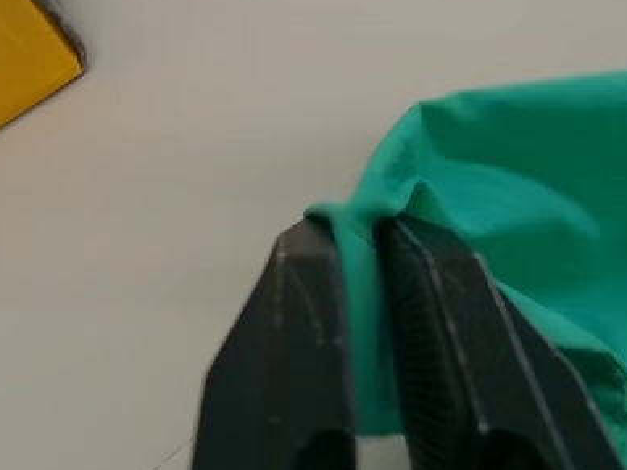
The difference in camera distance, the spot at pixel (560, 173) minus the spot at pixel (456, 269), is 4.1 cm.
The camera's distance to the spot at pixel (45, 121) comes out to 32.7 cm.
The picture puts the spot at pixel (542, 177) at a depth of 11.3 cm.
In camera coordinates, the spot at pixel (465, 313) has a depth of 6.7 cm.
